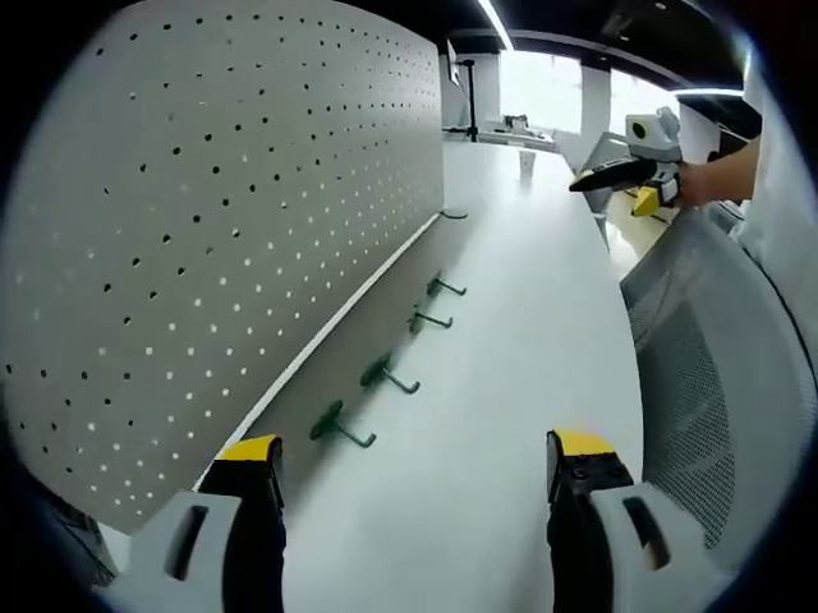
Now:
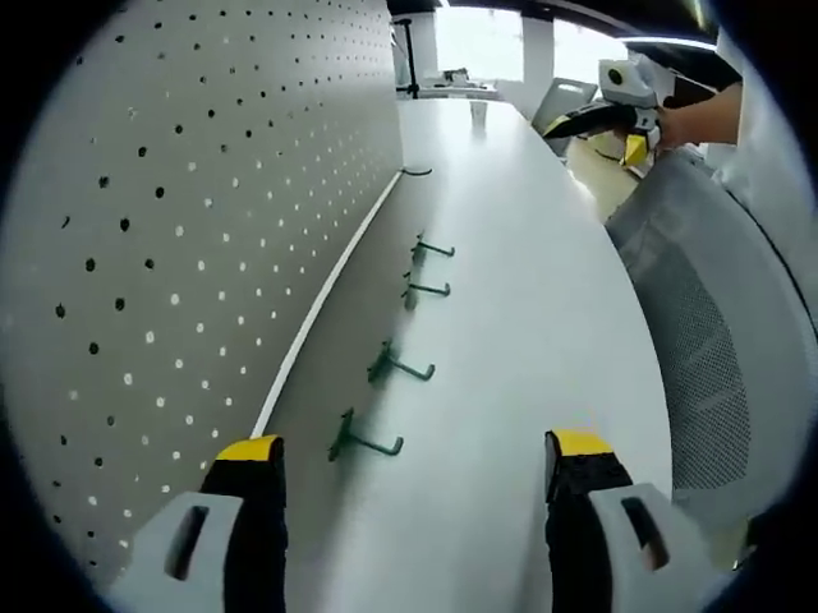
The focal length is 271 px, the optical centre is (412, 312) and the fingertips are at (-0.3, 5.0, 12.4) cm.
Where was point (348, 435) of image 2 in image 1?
[332, 422]
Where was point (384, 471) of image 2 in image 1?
[354, 458]
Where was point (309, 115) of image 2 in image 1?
[352, 145]
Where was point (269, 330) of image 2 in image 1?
[273, 345]
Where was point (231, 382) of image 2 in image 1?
[231, 378]
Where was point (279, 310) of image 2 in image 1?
[285, 330]
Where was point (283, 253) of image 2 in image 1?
[298, 282]
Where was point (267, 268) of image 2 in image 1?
[281, 293]
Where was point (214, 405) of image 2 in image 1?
[212, 393]
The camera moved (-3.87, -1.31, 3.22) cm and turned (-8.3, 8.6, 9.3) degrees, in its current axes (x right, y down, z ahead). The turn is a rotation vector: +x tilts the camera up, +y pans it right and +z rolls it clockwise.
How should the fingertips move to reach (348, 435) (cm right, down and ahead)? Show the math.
Same point in image 1: (332, 422)
Lens distortion: small
With the camera's turn undone = (332, 422) rotated by (8.3, -8.6, -9.3) degrees = (307, 398)
Shift in x = 307 - 348 = -41 px
Pixels from centre = 307 - 412 = -105 px
Depth = (focal length * move right - pixels from centre * move ahead) / shift = (271 * (-3.87) - (-105) * 3.22) / (-41) = (-1048.77 - (-338.1)) / (-41) = -710.67 / (-41) = 17.3 cm
Right of the camera ≈ -4.5 cm
Down from the camera ≈ 8.7 cm
Offset = (right, down, depth) - fingertips = (-4.5, 8.7, 17.3) - (-0.3, 5.0, 12.4) = (-4.2, 3.7, 4.9) cm
If I closed now, would that point be between the fingertips? no
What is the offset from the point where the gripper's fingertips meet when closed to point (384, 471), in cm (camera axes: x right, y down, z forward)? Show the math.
Same point in image 1: (354, 458)
Lens distortion: noticeable, but triangulation still works here
With the camera's turn undone = (354, 458) rotated by (8.3, -8.6, -9.3) degrees = (336, 425)
Shift in x = 336 - 384 = -48 px
Pixels from centre = 336 - 412 = -76 px
Depth = (focal length * move right - pixels from centre * move ahead) / shift = (271 * (-3.87) - (-76) * 3.22) / (-48) = (-1048.77 - (-244.72)) / (-48) = -804.05 / (-48) = 16.8 cm
Right of the camera ≈ -2.0 cm
Down from the camera ≈ 11.4 cm
Offset = (right, down, depth) - fingertips = (-2.0, 11.4, 16.8) - (-0.3, 5.0, 12.4) = (-1.7, 6.4, 4.4) cm
If I closed now, would that point be between the fingertips? no
